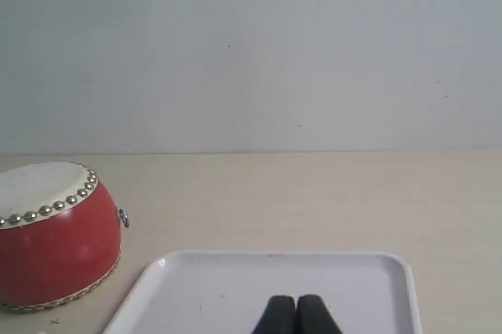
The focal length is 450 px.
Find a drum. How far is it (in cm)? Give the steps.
Position in the image: (55, 239)
Opposite edges: (64, 162), (64, 303)
Span in the image = 303 - 162 = 141 px
Physical span ≈ 13.5 cm
Depth = focal length * physical span / span in the image = 450 * 13.5 / 141 = 43.1 cm
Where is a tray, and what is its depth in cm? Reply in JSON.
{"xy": [231, 314], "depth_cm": 40.0}
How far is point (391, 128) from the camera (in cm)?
65.9
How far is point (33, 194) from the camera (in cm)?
40.2
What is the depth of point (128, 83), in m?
0.664
